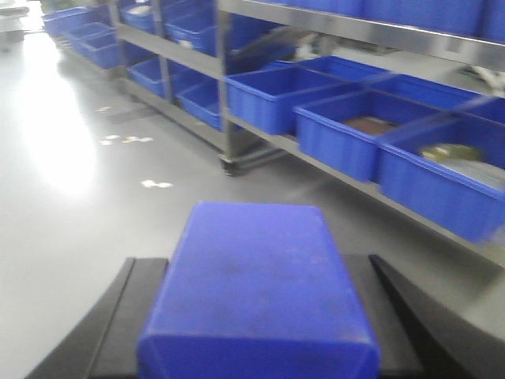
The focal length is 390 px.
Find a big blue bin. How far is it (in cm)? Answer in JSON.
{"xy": [450, 16], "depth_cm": 101.2}
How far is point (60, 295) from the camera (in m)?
1.386
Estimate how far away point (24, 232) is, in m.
1.681
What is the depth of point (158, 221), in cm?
173.8
